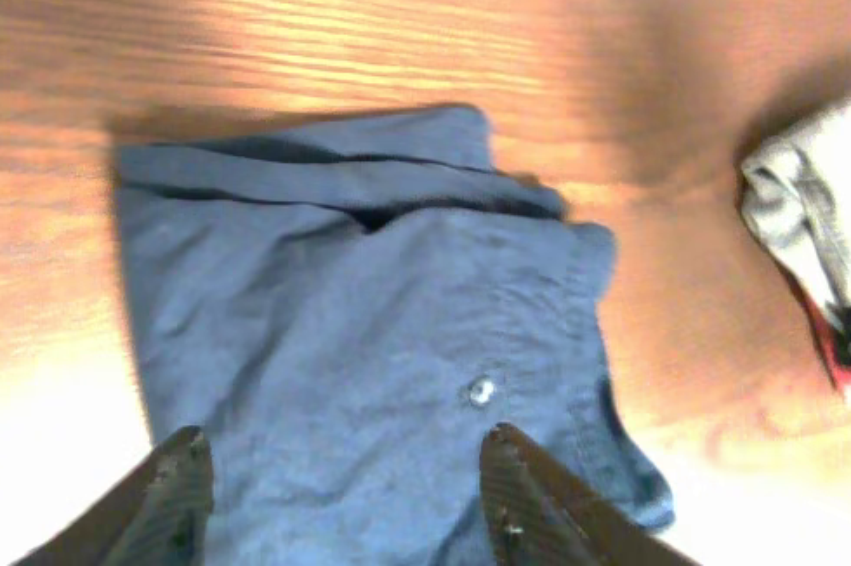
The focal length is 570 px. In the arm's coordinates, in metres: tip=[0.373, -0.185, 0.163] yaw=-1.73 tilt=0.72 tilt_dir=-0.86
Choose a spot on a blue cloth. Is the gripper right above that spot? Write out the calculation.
Blue cloth: pixel (356, 276)
Spot straight below the gripper: (160, 361)
Error right in the picture ≈ 0.082 m
Error up in the picture ≈ 0.037 m
Picture right, in the arm's axes = (cos(yaw), sin(yaw)) = (cos(-1.73), sin(-1.73)) = (-0.159, -0.987)
Picture up, in the arm's axes = (-sin(yaw), cos(yaw)) = (0.987, -0.159)
Move = error right · picture right + error up · picture up = 0.082 · (-0.159, -0.987) + 0.037 · (0.987, -0.159) = (0.023, -0.087) m
New position = tip + move = (0.373, -0.185) + (0.023, -0.087) = (0.396, -0.272) m
Distance to move = √(0.023² + (-0.087)²) = 0.090 m
Lined up (within 0.02 m)? 0.090 ≥ 0.02, so no
